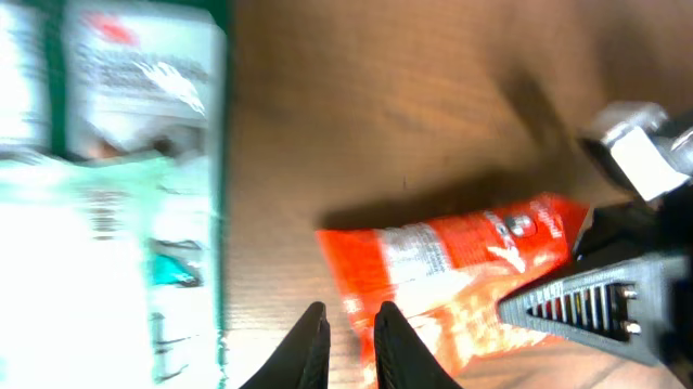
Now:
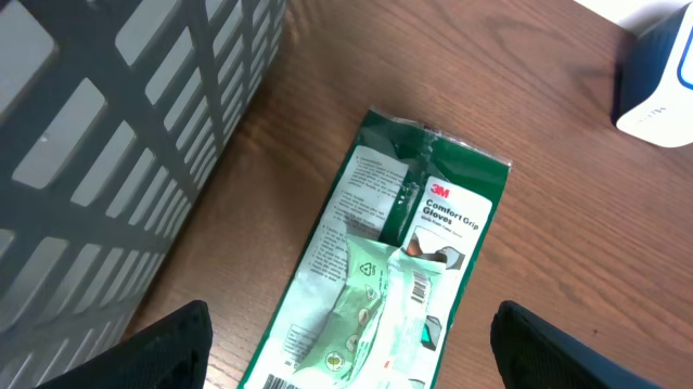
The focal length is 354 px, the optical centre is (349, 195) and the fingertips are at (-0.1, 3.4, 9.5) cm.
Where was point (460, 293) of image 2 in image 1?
[222, 188]
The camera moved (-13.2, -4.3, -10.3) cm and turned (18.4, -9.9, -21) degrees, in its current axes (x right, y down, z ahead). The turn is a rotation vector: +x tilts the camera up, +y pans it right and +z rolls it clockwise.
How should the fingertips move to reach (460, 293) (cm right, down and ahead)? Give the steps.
Same point in image 1: (222, 188)
Lens distortion: small
Corrected for the turn = (222, 188) rotated by (-18.4, 9.9, 21) degrees = (274, 266)
Parallax in x = 274 - 460 = -186 px
Pixels from centre = 274 - 349 = -75 px
Depth = (focal length * move right - pixels from centre * move ahead) / parallax = (354 * (-13.2) - (-75) * (-10.3)) / (-186) = (-4672.8 - 772.5) / (-186) = -5445.3 / (-186) = 29.3 cm
Right of the camera = (x - centre x) * depth / focal length = (460 - 349) * 29.3 / 354 = 9.2 cm
Down from the camera = (y - centre y) * depth / focal length = (293 - 195) * 29.3 / 354 = 8.1 cm
From the fingertips = (right, down, depth) - fingertips = (9.2, 8.1, 29.3) - (-0.1, 3.4, 9.5) = (9.3, 4.7, 19.8) cm
Between the fingers? no
